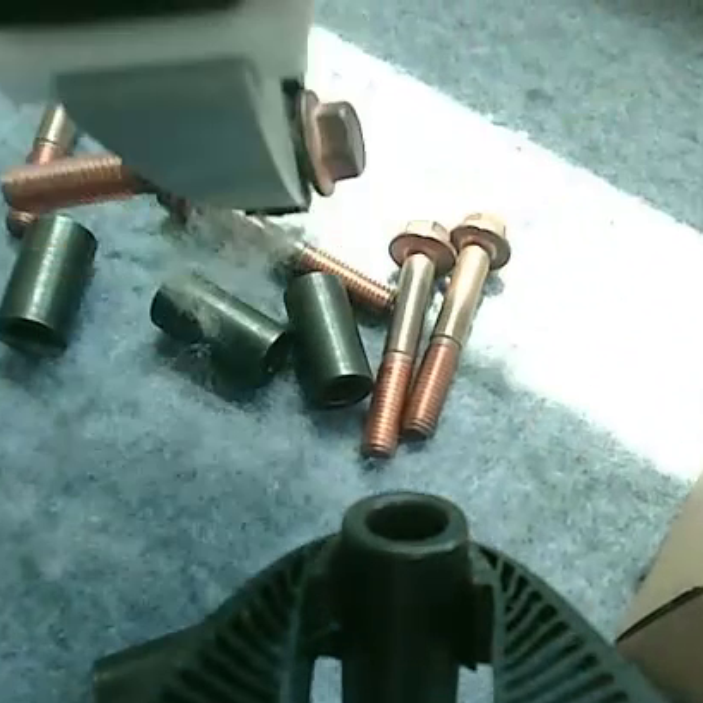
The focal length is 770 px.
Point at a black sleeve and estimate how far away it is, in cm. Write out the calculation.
Location: (399, 617)
Edges: (342, 627), (476, 613)
Apparent size = sqrt((476 - 342)^2 + (627 - 613)^2) = 135 px
Real size ≈ 2.0 cm
Depth = focal length * real size / apparent size = 770 * 2.0 / 135 = 11.4 cm
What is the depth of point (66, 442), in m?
0.192
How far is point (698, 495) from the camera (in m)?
0.203
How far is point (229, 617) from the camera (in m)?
0.100
